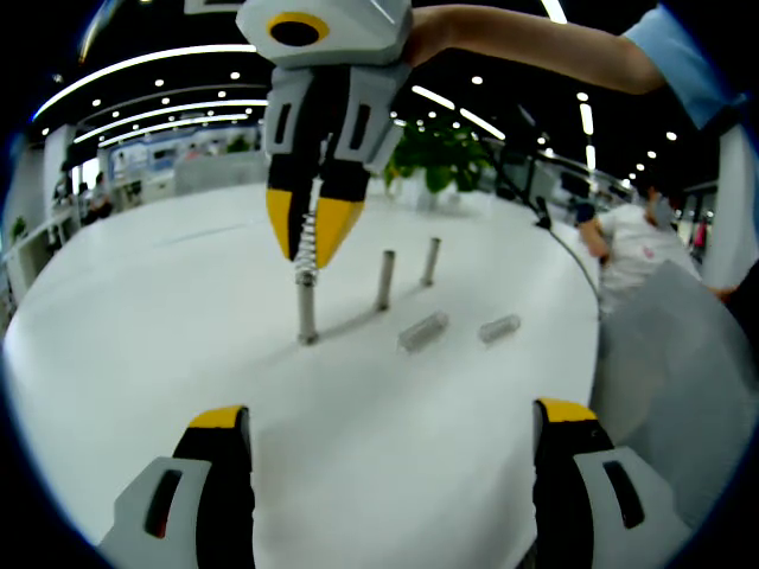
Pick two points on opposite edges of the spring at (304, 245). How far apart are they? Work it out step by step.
Physical span ≈ 4.6 cm
Edge pixels: (303, 215), (306, 284)
Span in pixels = sqrt((306 - 303)^2 + (284 - 215)^2) = 69 px
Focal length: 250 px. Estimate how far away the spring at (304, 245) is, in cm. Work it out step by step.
Depth = focal length * physical span / span in pixels = 250 * 4.6 / 69 = 16.7 cm
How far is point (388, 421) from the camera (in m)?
0.141
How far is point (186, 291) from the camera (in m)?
0.219
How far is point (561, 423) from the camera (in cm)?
7.3
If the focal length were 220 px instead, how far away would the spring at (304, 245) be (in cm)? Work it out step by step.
Depth = focal length * physical span / span in pixels = 220 * 4.6 / 69 = 14.7 cm
